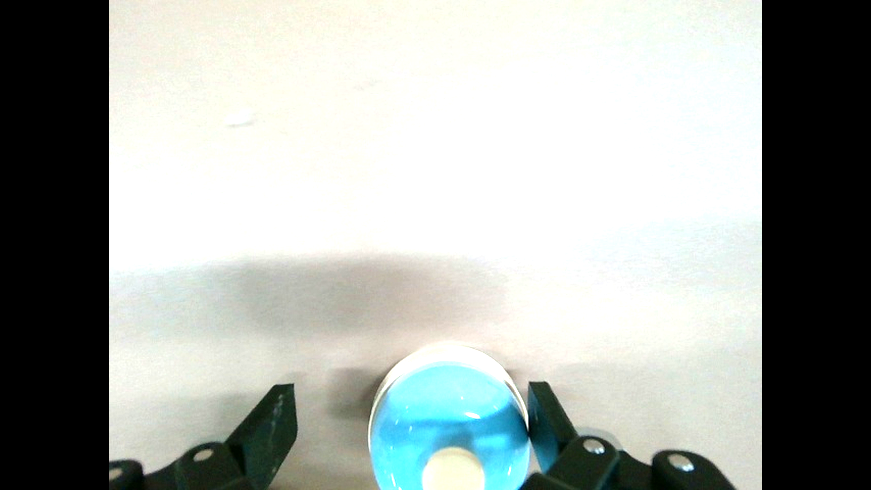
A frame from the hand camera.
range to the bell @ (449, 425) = 13 cm.
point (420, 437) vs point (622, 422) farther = Point (622, 422).
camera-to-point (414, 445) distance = 13 cm.
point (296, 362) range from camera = 16 cm.
